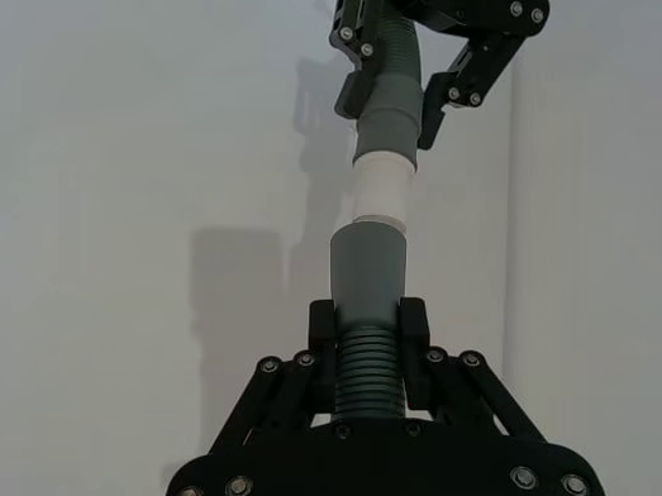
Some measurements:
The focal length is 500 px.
Q1. Which of the spot at (632, 130) and the spot at (4, 440) is the camera farther from?
A1. the spot at (632, 130)

Q2. Give the range difference of the spot at (100, 309) relative to the spot at (468, 100). Roughly is fine. Say it as you would aloud.
A2. four centimetres

Q3. In this picture, how far from the camera is the spot at (179, 155)? Roughly is fine. Say it as you would aloud.
A3. thirty-one centimetres

Q4. Distance of the spot at (560, 303) from the lens? Roughly is fine. Say it as you would aloud.
A4. forty-eight centimetres

Q5. How far is the spot at (161, 396) from where the picture was taken? Roughly is fine. Say it as you would aloud.
A5. twenty-six centimetres

